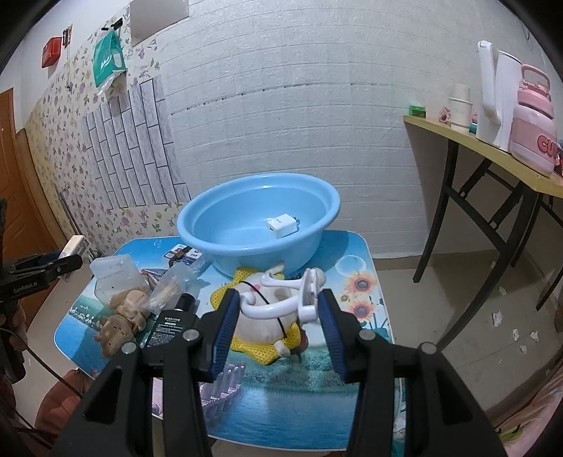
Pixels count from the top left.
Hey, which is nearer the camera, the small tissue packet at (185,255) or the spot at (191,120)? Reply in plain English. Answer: The small tissue packet at (185,255) is closer.
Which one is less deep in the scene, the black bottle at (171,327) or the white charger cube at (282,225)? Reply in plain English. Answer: The black bottle is nearer the lens.
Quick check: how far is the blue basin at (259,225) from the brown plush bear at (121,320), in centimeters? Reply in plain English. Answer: Close to 30.6 centimetres.
